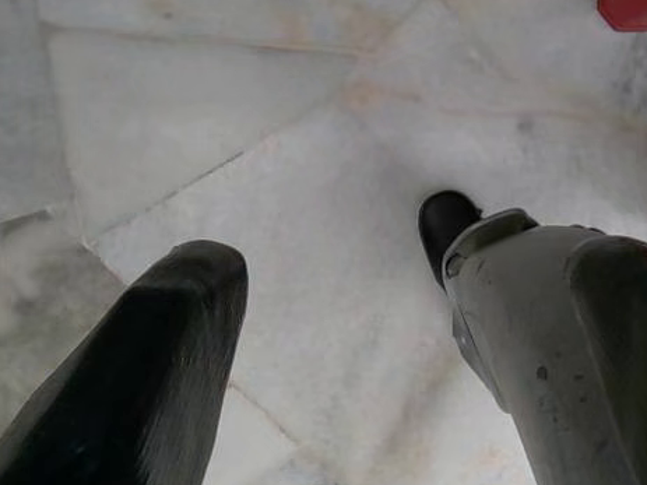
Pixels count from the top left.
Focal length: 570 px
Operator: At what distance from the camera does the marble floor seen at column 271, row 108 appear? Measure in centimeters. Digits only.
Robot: 60.9
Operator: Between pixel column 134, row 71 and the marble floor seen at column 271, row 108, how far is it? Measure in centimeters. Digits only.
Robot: 15.1
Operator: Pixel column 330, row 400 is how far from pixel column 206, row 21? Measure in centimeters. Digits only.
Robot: 43.3
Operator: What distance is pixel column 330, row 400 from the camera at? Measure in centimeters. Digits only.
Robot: 64.7
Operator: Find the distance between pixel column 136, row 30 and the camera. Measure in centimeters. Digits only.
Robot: 61.3
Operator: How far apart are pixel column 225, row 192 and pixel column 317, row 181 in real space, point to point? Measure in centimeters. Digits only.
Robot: 10.1
